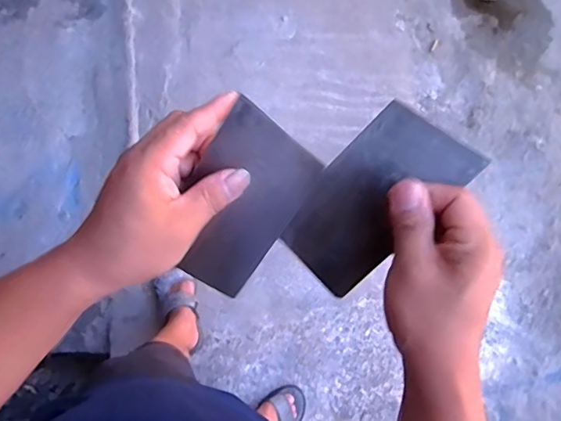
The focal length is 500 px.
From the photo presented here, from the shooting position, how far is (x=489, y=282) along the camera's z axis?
0.295 meters

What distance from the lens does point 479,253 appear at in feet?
0.964

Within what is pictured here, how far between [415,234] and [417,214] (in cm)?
1.4

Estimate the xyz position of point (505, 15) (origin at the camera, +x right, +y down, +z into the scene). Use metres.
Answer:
(0.784, -0.680, 1.784)

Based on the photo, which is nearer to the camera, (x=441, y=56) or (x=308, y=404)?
(x=308, y=404)

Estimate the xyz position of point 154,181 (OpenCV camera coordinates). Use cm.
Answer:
(-7.5, -1.7, 29.6)

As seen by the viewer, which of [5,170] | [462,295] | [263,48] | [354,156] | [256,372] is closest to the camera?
[462,295]

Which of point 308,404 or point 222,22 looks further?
point 222,22

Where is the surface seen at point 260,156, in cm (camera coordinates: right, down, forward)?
(-1.3, -3.6, 32.9)

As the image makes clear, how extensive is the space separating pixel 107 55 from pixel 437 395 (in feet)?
5.053

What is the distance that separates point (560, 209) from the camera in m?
1.590

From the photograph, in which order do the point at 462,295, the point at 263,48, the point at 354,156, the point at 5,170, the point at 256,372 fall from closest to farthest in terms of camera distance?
the point at 462,295, the point at 354,156, the point at 256,372, the point at 5,170, the point at 263,48

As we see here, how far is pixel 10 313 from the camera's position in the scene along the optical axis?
0.299m

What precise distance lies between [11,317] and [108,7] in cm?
153.6

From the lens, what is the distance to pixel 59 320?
0.313m

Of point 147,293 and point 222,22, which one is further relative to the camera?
point 222,22

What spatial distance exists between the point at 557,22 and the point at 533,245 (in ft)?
2.688

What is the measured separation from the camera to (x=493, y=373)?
4.800 ft

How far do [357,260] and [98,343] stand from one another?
1171mm

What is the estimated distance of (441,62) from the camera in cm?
172.1

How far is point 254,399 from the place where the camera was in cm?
131.7

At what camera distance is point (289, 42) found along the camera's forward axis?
165.6 cm

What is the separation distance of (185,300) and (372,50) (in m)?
1.038
